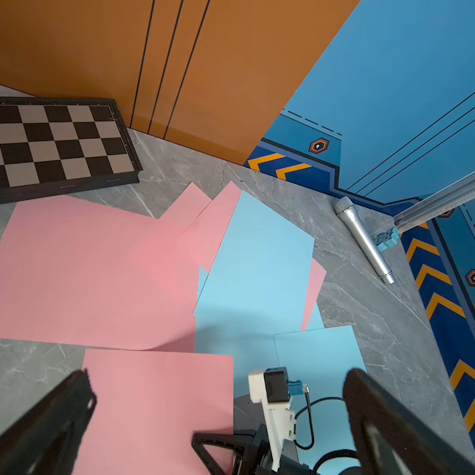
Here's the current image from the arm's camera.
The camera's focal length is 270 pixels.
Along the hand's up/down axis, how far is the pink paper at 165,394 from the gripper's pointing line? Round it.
Down 25 cm.
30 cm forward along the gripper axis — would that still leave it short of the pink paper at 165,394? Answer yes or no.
No.
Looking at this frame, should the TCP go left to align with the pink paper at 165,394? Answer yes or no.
Yes.
